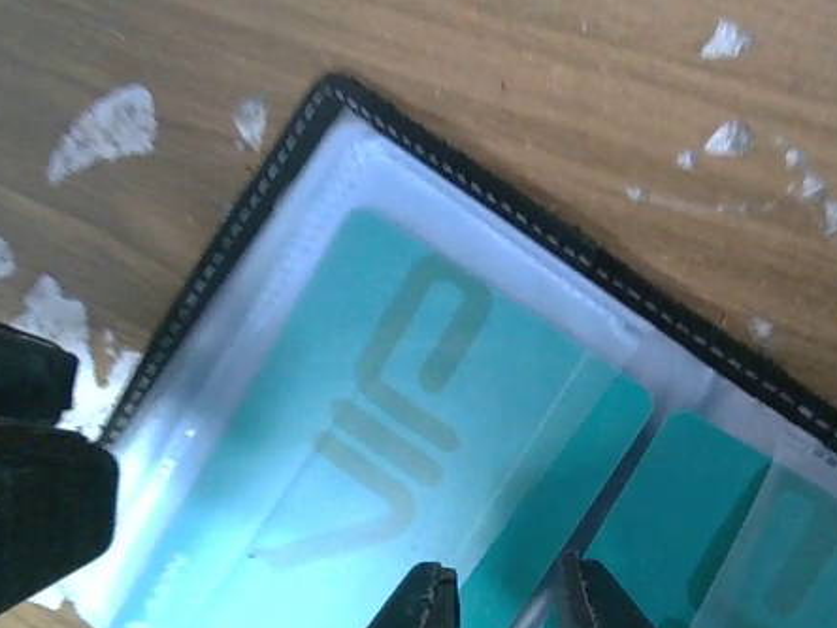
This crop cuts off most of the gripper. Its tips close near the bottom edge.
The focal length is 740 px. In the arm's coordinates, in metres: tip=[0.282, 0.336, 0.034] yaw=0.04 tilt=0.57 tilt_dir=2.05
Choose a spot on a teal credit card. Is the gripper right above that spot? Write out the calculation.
Teal credit card: pixel (419, 421)
Where the gripper would land: (528, 582)
Error right in the picture ≈ -0.015 m
Error up in the picture ≈ 0.024 m
Picture right, in the arm's axes = (cos(yaw), sin(yaw)) = (cos(0.04), sin(0.04)) = (0.999, 0.040)
Picture up, in the arm's axes = (-sin(yaw), cos(yaw)) = (-0.040, 0.999)
Move = error right × picture right + error up × picture up = -0.015 × (0.999, 0.040) + 0.024 × (-0.040, 0.999) = (-0.016, 0.023) m
Target = tip + move = (0.282, 0.336) + (-0.016, 0.023) = (0.266, 0.359) m
Length of the move = √((-0.016)² + 0.023²) = 0.028 m
Lined up (within 0.02 m)? 0.028 ≥ 0.02, so no
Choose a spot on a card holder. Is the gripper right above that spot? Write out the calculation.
Card holder: pixel (402, 370)
Where the gripper would land: (528, 582)
Error right in the picture ≈ -0.018 m
Error up in the picture ≈ 0.031 m
Picture right, in the arm's axes = (cos(yaw), sin(yaw)) = (cos(0.04), sin(0.04)) = (0.999, 0.040)
Picture up, in the arm's axes = (-sin(yaw), cos(yaw)) = (-0.040, 0.999)
Move = error right × picture right + error up × picture up = -0.018 × (0.999, 0.040) + 0.031 × (-0.040, 0.999) = (-0.019, 0.030) m
Target = tip + move = (0.282, 0.336) + (-0.019, 0.030) = (0.263, 0.366) m
Length of the move = √((-0.019)² + 0.030²) = 0.036 m
Lined up (within 0.02 m)? 0.036 ≥ 0.02, so no
